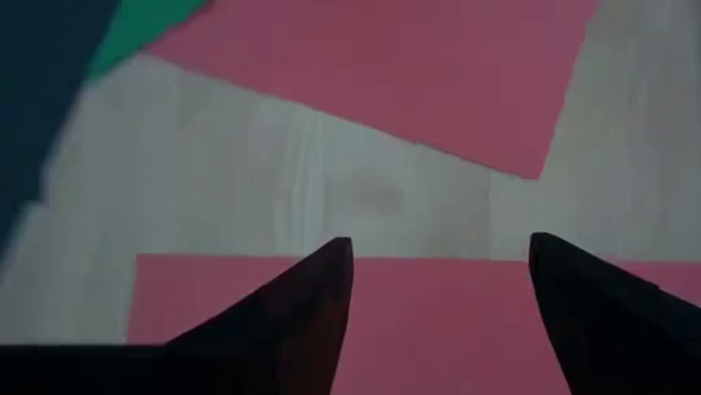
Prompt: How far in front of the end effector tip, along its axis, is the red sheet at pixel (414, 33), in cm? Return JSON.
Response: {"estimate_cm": 15.6}

